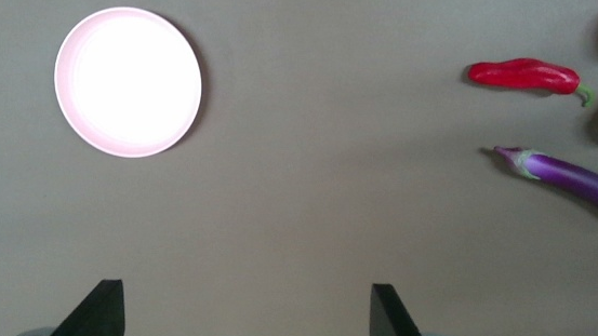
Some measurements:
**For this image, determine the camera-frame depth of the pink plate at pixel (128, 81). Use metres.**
0.571

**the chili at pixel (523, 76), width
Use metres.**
0.041

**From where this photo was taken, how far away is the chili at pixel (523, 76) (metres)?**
0.534

